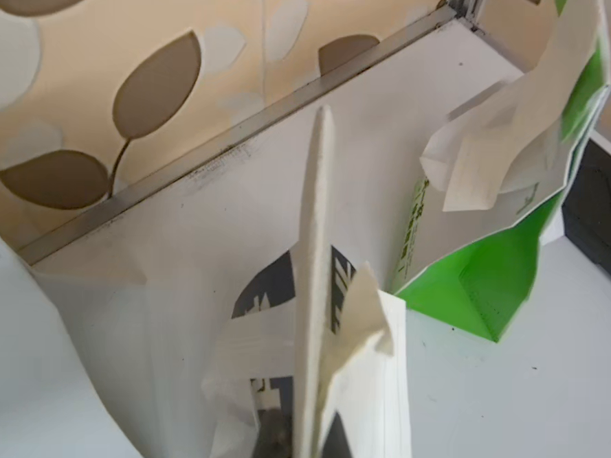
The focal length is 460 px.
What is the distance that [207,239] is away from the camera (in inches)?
17.22

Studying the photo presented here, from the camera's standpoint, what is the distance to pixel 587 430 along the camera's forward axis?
371 millimetres

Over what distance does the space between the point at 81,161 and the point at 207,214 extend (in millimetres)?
123

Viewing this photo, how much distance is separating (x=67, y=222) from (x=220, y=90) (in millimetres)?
192

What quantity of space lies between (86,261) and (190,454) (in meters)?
0.19

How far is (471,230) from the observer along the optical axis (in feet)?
0.96

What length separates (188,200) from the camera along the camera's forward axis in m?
0.45

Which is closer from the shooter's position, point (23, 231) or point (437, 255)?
point (437, 255)

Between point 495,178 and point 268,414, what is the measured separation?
0.21 m

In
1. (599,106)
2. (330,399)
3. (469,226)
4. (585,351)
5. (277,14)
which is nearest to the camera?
(330,399)

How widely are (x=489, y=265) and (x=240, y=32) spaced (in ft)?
0.95

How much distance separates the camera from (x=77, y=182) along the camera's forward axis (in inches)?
17.06

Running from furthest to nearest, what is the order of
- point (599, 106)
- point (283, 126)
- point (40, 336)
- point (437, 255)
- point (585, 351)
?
point (283, 126) → point (585, 351) → point (437, 255) → point (40, 336) → point (599, 106)

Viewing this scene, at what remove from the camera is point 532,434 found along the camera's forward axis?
0.37 m

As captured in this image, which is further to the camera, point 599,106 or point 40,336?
point 40,336

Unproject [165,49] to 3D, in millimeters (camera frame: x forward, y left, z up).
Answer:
(385, 122, 146)

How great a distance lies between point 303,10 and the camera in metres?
0.45

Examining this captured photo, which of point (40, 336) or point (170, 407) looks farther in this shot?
point (170, 407)

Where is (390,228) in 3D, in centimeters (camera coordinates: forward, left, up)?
(44.2, -8.1, 0.3)

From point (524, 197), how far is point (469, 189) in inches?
1.38

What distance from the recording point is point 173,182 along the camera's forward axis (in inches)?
18.46

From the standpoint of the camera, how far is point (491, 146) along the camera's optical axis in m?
0.27

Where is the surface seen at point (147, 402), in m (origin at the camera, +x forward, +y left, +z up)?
(0.377, 0.124, -0.125)
